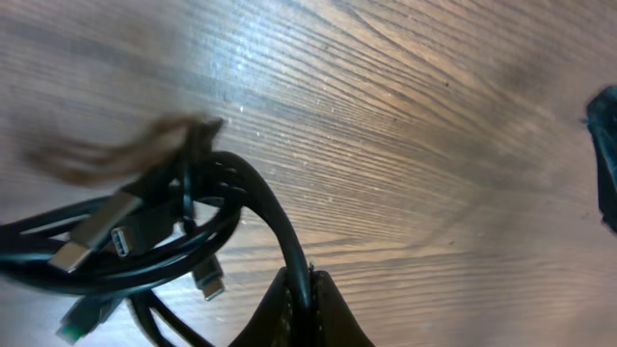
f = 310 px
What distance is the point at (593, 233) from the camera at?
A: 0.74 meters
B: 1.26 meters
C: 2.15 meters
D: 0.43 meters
D

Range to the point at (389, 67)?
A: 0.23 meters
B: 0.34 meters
A

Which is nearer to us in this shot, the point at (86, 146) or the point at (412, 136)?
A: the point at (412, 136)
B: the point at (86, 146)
B

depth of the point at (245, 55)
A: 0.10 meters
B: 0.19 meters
B

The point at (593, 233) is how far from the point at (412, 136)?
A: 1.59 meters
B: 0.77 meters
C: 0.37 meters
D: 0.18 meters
C

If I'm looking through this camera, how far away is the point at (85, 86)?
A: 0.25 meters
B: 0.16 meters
B

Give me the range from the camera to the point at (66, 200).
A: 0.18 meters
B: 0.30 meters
A

